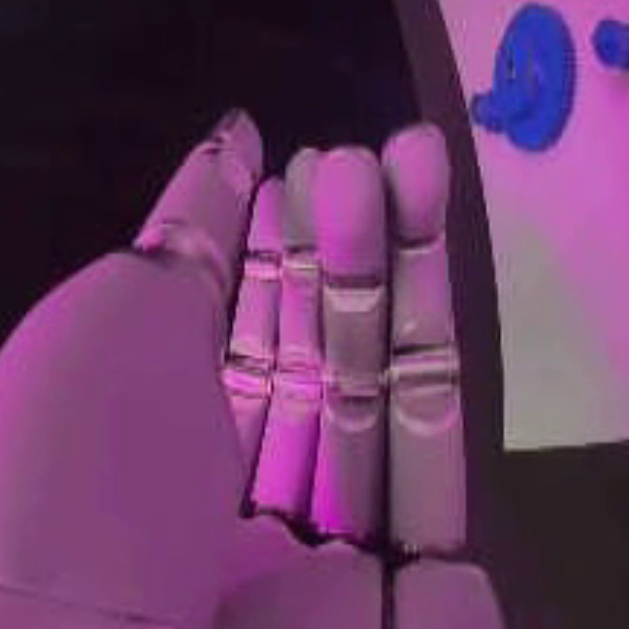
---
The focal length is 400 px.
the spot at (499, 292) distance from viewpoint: 0.250 m
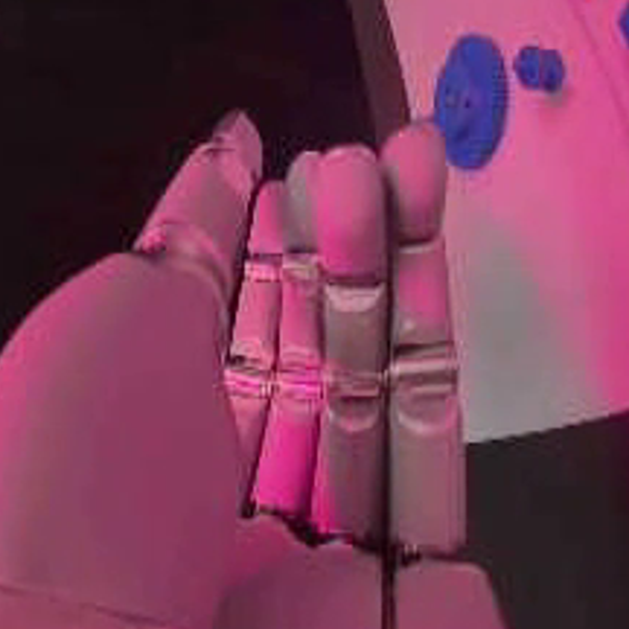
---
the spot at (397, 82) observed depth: 0.331 m
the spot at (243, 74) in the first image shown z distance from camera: 0.701 m
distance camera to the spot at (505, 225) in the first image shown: 0.241 m
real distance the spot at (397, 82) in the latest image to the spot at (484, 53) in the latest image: 0.155 m
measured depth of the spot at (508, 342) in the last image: 0.198 m
